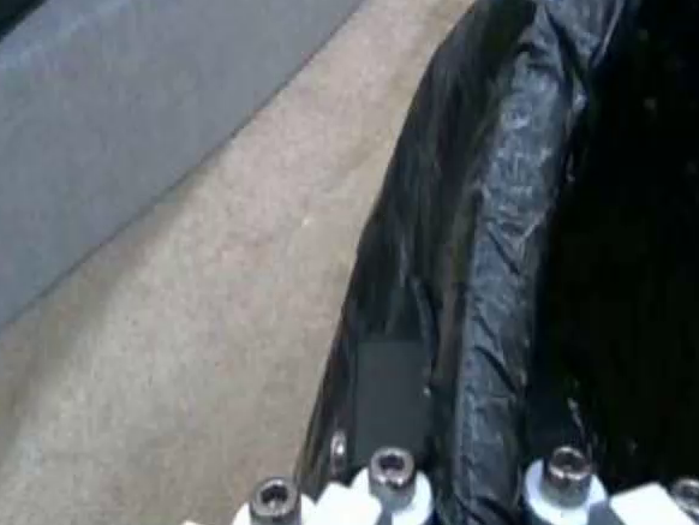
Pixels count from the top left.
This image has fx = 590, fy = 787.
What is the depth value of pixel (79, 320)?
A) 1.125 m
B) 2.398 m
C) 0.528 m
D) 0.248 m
C)
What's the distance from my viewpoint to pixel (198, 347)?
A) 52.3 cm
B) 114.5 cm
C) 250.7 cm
A)
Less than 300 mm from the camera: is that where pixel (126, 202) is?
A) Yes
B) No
B)
